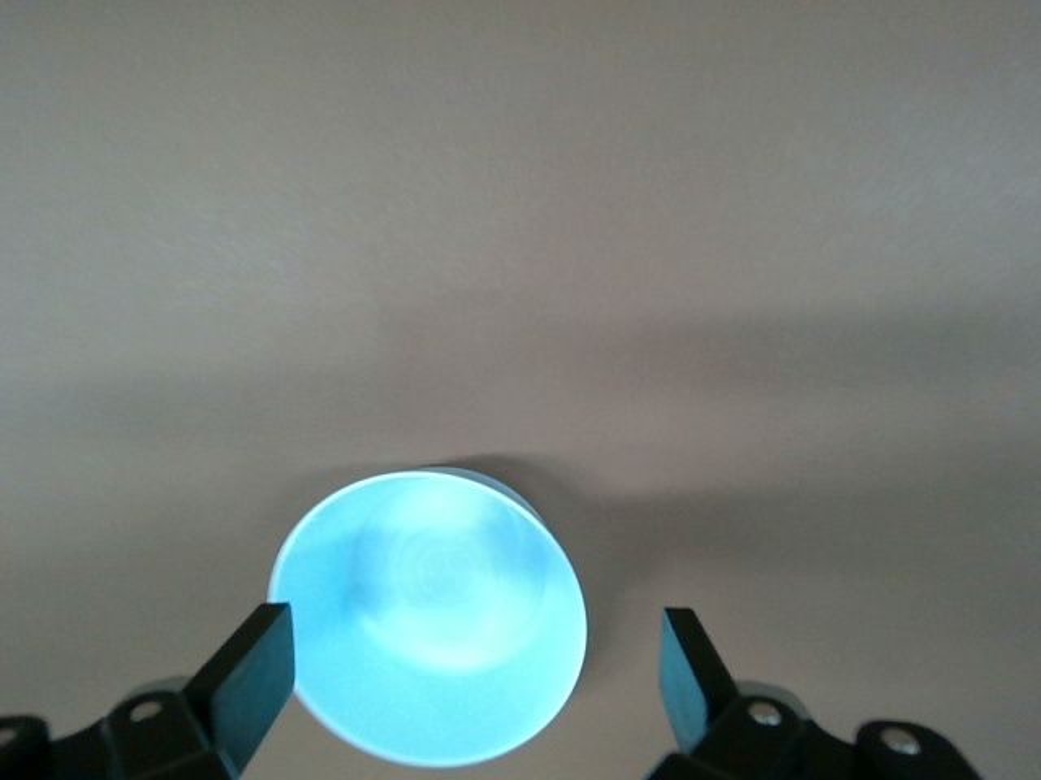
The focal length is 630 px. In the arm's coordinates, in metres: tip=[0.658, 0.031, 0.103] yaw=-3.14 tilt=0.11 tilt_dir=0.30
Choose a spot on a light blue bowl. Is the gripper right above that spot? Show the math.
Light blue bowl: at (431, 592)
Going straight down, the gripper lands at: (521, 498)
Offset right in the picture ~ -0.039 m
Offset up in the picture ~ -0.043 m
Picture right, in the arm's axes = (cos(yaw), sin(yaw)) = (cos(-3.14), sin(-3.14)) = (-1.000, -0.002)
Picture up, in the arm's axes = (-sin(yaw), cos(yaw)) = (0.002, -1.000)
Move = offset right * picture right + offset up * picture up = -0.039 * (-1.000, -0.002) + (-0.043) * (0.002, -1.000) = (0.039, 0.043) m
New position = tip + move = (0.658, 0.031) + (0.039, 0.043) = (0.697, 0.074) m
Distance to move = sqrt(0.039**2 + 0.043**2) = 0.058 m
Lined up (within 0.02 m)? 0.058 >= 0.02, so no
